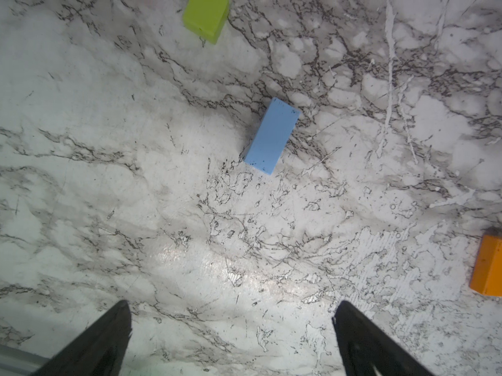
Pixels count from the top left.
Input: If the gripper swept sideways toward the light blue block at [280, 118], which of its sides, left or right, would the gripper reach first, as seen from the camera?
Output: left
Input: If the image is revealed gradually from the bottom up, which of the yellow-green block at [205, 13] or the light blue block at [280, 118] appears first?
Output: the light blue block
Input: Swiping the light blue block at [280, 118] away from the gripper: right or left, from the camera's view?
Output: right
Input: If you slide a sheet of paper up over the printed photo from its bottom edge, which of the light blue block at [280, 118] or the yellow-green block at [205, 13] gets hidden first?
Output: the light blue block
